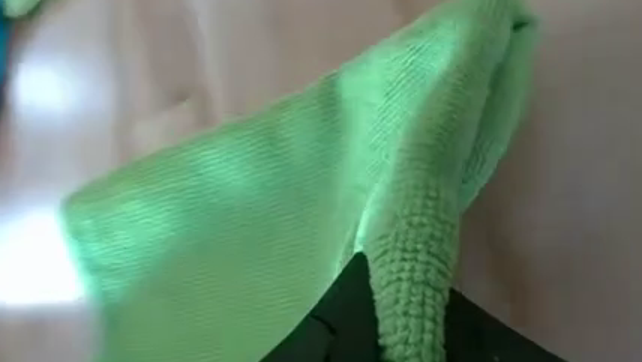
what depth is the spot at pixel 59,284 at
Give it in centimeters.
That's 23.5 centimeters.
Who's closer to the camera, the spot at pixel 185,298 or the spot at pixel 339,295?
The spot at pixel 339,295 is nearer the lens.
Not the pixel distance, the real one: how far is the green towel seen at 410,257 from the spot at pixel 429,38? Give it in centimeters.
Roughly 8.5 centimeters.
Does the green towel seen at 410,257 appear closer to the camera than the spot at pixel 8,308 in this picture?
yes
